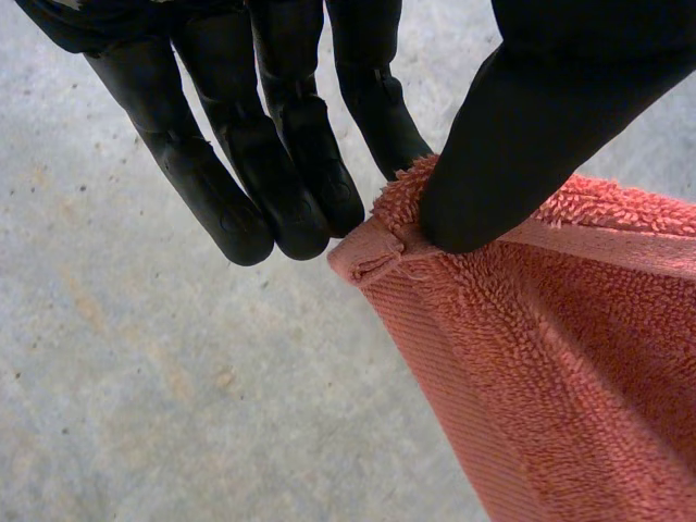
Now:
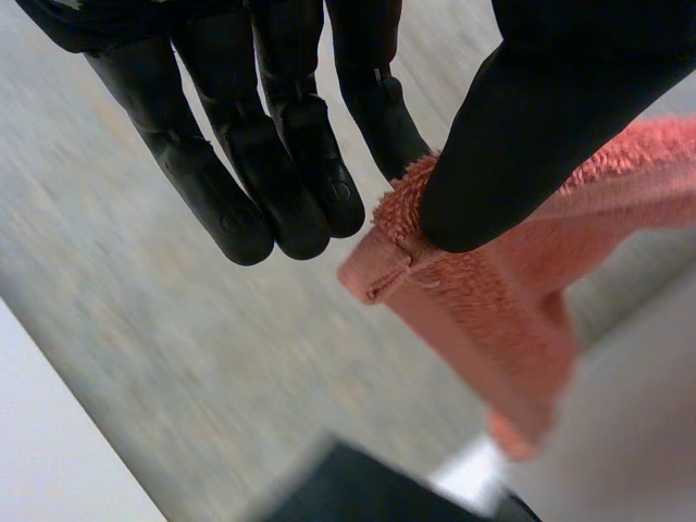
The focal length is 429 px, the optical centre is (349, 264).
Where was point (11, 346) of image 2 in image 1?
out of view
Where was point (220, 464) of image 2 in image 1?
out of view
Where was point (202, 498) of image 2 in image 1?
out of view
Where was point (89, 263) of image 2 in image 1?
[51, 448]
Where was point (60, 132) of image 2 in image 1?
[39, 321]
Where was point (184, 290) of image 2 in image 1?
[143, 472]
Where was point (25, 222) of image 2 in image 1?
out of view
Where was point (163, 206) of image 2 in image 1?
[131, 391]
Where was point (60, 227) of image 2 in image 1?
[26, 413]
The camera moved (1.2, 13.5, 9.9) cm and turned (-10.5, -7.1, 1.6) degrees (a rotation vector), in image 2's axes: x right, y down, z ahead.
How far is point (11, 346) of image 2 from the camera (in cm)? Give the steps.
Match in image 1: out of view, so can't triangulate
Depth ≈ 48.6 cm
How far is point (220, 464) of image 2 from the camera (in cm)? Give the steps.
Match in image 1: out of view, so can't triangulate
Depth ≈ 51.5 cm
